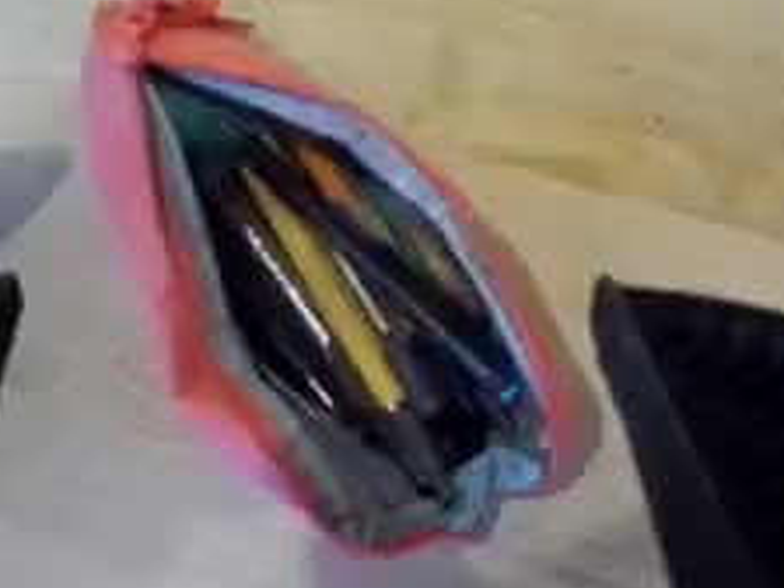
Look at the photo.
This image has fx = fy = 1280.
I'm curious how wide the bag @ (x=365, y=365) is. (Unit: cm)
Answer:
10.7 cm
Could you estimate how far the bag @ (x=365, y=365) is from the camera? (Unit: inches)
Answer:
16.8 in
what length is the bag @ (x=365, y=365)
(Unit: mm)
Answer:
204 mm
